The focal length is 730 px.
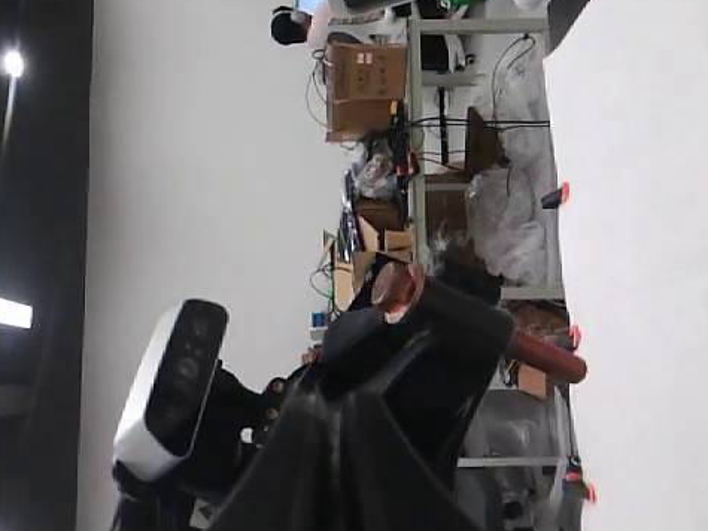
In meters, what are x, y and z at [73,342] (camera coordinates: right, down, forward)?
(-1.478, 0.405, 3.812)

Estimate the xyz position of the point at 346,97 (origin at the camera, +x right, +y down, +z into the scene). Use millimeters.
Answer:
(-29, -631, 2746)

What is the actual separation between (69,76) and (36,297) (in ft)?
4.00

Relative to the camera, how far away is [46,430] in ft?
12.27

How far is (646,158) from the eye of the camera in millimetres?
630

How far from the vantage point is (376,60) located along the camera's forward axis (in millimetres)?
2730

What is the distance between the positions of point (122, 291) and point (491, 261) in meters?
1.96

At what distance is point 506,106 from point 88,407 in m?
2.57

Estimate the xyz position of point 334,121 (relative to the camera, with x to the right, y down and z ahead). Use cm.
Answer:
(-7.7, -56.7, 287.3)

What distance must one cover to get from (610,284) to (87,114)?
3.82m

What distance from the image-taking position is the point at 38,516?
3687mm

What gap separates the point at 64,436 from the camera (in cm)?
377.0

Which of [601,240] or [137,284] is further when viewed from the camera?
[137,284]

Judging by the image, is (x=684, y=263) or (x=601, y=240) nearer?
(x=684, y=263)

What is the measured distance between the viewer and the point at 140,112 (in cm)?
391.1

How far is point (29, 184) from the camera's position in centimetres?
382.3

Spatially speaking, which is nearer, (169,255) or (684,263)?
(684,263)

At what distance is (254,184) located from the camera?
3.81 m

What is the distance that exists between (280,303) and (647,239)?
319.7 centimetres

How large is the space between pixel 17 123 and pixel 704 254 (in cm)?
388.9

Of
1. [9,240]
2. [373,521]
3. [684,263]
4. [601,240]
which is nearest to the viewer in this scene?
[373,521]

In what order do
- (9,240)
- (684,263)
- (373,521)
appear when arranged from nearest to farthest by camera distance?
1. (373,521)
2. (684,263)
3. (9,240)

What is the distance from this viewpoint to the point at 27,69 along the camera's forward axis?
3851 mm
